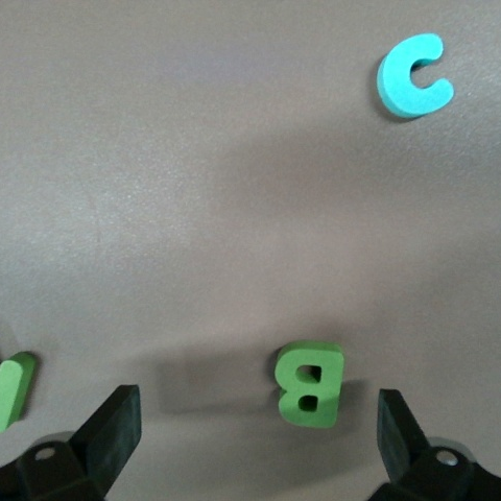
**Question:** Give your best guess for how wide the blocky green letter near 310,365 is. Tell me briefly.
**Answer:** The true width of the blocky green letter near 310,365 is 2.4 centimeters.

